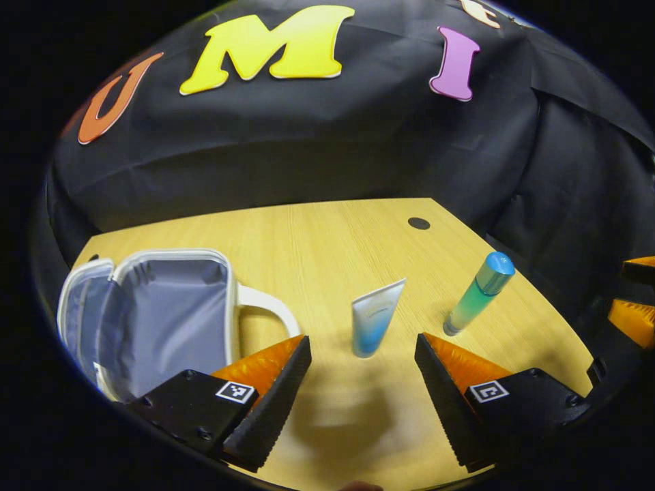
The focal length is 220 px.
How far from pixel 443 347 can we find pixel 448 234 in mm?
402

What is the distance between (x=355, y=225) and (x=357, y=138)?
9.01 inches

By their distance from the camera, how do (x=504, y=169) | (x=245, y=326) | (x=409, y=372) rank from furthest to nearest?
1. (x=504, y=169)
2. (x=245, y=326)
3. (x=409, y=372)

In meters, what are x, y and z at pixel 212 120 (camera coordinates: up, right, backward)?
(0.294, -0.260, -0.342)

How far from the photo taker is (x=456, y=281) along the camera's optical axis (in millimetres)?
320

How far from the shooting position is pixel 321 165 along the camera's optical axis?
0.469m

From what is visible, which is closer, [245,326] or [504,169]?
[245,326]

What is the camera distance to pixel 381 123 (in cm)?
41.7

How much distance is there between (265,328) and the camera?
25.5 centimetres

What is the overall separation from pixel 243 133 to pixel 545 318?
2.398 feet

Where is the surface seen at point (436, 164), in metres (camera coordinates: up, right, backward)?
(0.264, 0.293, -0.515)

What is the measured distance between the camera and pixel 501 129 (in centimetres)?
39.7

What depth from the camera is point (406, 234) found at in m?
0.431

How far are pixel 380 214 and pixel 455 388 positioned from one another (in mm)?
463

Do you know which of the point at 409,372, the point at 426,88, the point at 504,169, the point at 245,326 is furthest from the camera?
the point at 504,169

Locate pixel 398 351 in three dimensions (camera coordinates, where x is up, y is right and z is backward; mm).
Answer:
(-149, 82, -229)

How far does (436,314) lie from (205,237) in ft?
1.515

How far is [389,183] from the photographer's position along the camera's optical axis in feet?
1.748

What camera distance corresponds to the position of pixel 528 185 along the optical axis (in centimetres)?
46.2

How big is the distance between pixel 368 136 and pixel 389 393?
0.538 meters

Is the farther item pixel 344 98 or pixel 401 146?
pixel 401 146

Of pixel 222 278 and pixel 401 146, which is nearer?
pixel 222 278

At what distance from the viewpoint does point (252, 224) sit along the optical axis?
1.497ft
